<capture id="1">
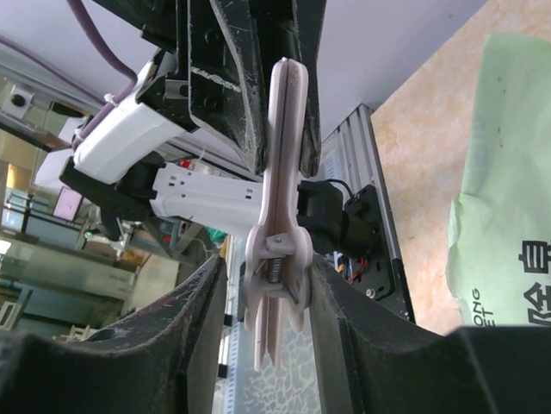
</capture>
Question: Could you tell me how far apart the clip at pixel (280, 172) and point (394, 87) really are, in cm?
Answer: About 68.2 cm

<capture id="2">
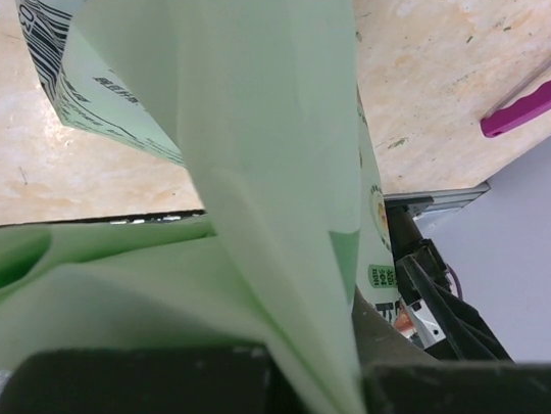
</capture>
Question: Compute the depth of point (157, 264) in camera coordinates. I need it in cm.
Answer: About 7.4 cm

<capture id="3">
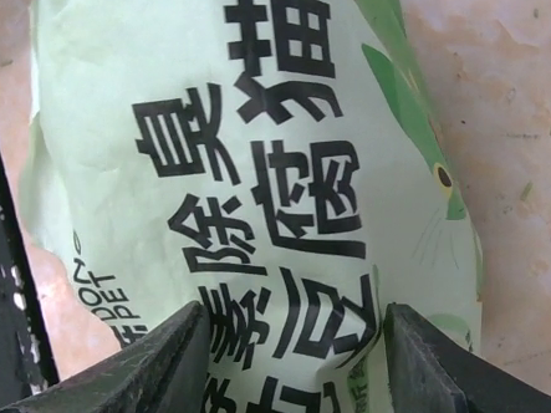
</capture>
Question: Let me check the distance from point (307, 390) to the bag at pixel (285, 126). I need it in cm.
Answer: About 6.3 cm

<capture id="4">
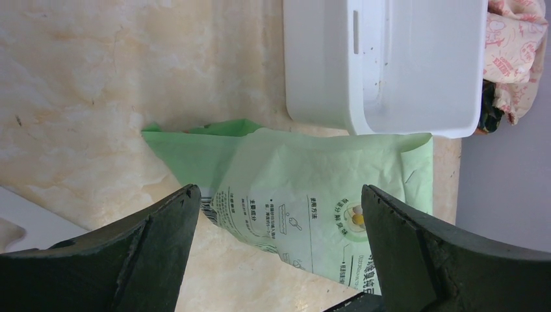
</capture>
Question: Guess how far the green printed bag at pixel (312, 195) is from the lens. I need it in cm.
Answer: About 21.2 cm

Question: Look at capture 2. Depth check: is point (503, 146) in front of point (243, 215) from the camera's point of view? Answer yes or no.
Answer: No

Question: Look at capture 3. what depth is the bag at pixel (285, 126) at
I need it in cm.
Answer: About 12.1 cm

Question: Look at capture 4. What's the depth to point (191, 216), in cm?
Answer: About 13.6 cm

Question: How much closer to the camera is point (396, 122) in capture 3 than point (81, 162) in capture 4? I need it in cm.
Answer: 11.9 cm

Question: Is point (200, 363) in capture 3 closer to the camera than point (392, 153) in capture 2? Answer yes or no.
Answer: Yes

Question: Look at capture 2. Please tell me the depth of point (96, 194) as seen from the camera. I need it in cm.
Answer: About 33.0 cm

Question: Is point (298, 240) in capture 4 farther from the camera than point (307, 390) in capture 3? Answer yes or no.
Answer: Yes

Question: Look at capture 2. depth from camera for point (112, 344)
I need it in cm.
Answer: About 6.7 cm

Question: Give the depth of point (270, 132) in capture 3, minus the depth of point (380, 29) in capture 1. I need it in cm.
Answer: -52.1 cm

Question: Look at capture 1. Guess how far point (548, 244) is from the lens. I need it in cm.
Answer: About 20.7 cm

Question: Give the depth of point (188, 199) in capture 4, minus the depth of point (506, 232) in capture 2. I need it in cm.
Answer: -70.5 cm

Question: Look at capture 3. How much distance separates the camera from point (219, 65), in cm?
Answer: About 12.2 cm

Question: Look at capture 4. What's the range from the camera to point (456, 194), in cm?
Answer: About 77.2 cm

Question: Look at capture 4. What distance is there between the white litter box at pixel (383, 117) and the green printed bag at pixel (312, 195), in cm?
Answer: About 35.6 cm

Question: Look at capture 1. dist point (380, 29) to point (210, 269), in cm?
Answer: About 64.7 cm

